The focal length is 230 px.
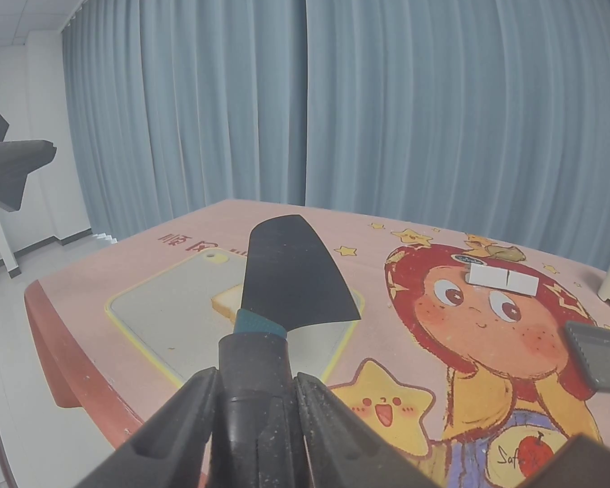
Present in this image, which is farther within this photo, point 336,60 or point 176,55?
point 176,55

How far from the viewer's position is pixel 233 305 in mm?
219

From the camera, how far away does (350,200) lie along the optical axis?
3.505 ft

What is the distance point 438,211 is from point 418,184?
144 millimetres

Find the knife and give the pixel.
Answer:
[295,270]

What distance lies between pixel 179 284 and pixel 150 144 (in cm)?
168.8

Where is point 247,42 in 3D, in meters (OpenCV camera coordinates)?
(-0.238, -1.010, 0.929)

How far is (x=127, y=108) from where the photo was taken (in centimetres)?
135.6

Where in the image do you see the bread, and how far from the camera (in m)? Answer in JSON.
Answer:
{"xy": [228, 302], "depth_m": 0.223}

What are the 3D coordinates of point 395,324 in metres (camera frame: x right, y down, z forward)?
(0.095, 0.080, 0.231)

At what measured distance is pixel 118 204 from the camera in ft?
6.104

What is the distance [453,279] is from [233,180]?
1.220 m

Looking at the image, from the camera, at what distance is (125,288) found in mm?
248

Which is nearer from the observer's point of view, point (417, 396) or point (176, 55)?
point (417, 396)

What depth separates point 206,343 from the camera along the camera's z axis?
0.608 ft

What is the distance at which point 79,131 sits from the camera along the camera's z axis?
1.753 meters

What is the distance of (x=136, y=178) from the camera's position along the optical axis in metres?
1.604

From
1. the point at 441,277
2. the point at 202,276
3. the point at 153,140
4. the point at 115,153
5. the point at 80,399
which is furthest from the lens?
the point at 115,153

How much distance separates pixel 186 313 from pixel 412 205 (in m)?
1.007
